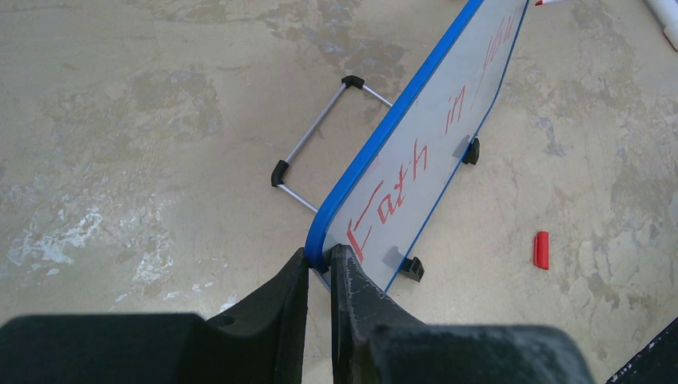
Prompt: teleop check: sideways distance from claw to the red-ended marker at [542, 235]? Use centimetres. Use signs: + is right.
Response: 23

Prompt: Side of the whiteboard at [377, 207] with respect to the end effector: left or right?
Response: right

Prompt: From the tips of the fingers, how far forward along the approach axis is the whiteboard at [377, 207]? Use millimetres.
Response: 25

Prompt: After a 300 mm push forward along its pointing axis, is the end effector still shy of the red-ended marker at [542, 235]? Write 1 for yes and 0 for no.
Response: 0

